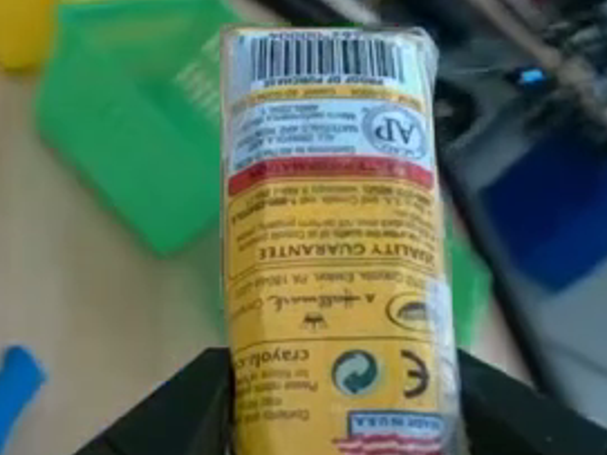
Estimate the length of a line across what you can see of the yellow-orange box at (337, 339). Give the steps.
Actual size: about 2.8 cm
Opposite edges: (229, 345), (452, 334)
Apparent size = sqrt((452 - 229)^2 + (345 - 334)^2) = 223 px
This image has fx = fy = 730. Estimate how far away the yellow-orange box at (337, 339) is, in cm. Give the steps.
Distance = focal length * actual size / apparent size = 730 * 2.8 / 223 = 9.2 cm
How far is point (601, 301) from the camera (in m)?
3.848
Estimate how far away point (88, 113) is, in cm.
30.8
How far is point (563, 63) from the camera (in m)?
2.657
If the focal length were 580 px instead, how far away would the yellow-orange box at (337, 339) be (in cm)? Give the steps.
Distance = focal length * actual size / apparent size = 580 * 2.8 / 223 = 7.3 cm
